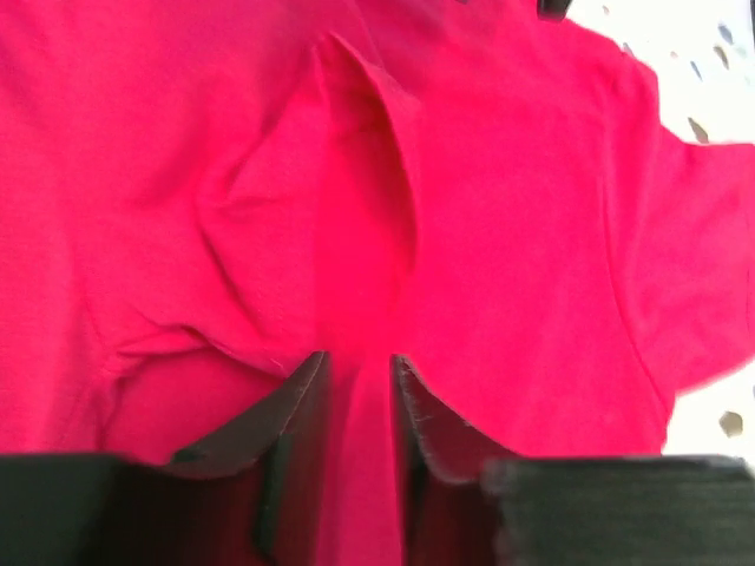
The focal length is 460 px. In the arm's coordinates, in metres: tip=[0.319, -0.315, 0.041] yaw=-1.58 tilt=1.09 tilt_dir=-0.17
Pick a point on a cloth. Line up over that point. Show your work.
Cloth: pixel (250, 185)
Spot straight below the gripper: (340, 366)
Gap right in the image ≈ -0.038 m
Gap up in the image ≈ 0.069 m
Image right, in the arm's axes = (cos(yaw), sin(yaw)) = (cos(-1.58), sin(-1.58)) = (-0.009, -1.000)
Image up, in the arm's axes = (-sin(yaw), cos(yaw)) = (1.000, -0.009)
Move = gap right × image right + gap up × image up = -0.038 × (-0.009, -1.000) + 0.069 × (1.000, -0.009) = (0.069, 0.037) m
Target = tip + move = (0.319, -0.315) + (0.069, 0.037) = (0.388, -0.278) m
Distance to move = √(0.069² + 0.037²) = 0.078 m
Lined up already (within 0.02 m)? 0.078 ≥ 0.02, so no
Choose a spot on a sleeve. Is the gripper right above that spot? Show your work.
Sleeve: pixel (680, 203)
Spot straight below the gripper: (340, 366)
Gap right in the image ≈ 0.191 m
Gap up in the image ≈ 0.092 m
Image right, in the arm's axes = (cos(yaw), sin(yaw)) = (cos(-1.58), sin(-1.58)) = (-0.009, -1.000)
Image up, in the arm's axes = (-sin(yaw), cos(yaw)) = (1.000, -0.009)
Move = gap right × image right + gap up × image up = 0.191 × (-0.009, -1.000) + 0.092 × (1.000, -0.009) = (0.090, -0.192) m
Target = tip + move = (0.319, -0.315) + (0.090, -0.192) = (0.409, -0.507) m
Distance to move = √(0.090² + (-0.192)²) = 0.212 m
Lined up (within 0.02 m)? 0.212 ≥ 0.02, so no
